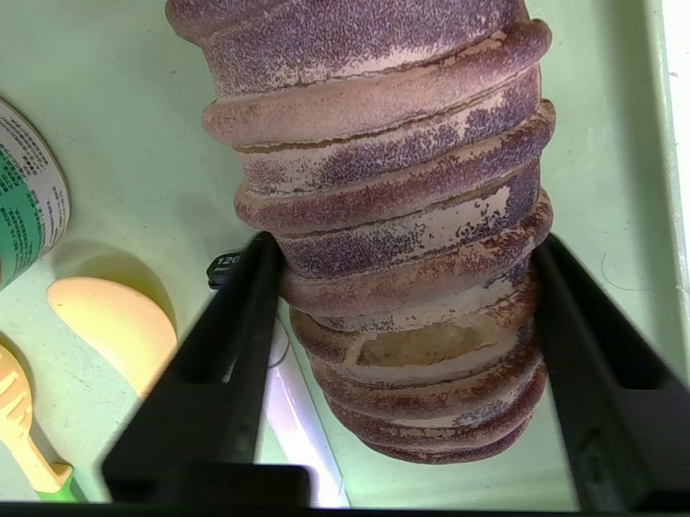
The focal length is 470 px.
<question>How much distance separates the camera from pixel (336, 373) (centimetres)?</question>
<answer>12.2 cm</answer>
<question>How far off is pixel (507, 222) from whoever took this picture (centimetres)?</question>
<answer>10.1 cm</answer>
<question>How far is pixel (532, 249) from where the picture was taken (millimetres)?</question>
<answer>106 mm</answer>
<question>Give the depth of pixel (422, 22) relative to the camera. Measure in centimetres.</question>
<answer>7.9 cm</answer>
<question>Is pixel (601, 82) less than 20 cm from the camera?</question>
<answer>Yes</answer>
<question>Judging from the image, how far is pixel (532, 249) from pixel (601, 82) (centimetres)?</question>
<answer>4.9 cm</answer>
